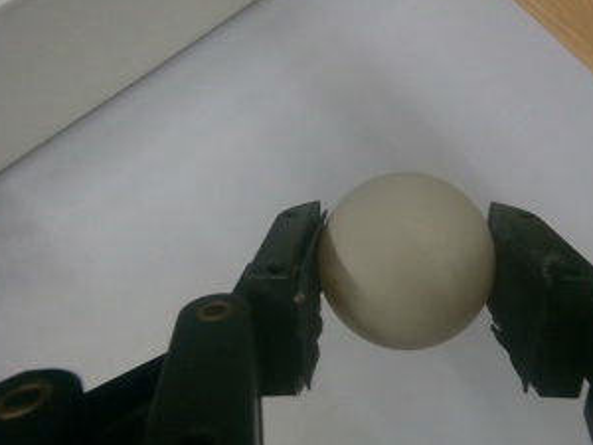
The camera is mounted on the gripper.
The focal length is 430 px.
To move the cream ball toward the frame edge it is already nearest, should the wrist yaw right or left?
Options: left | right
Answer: left
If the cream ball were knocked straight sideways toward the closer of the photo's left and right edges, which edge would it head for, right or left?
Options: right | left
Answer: right
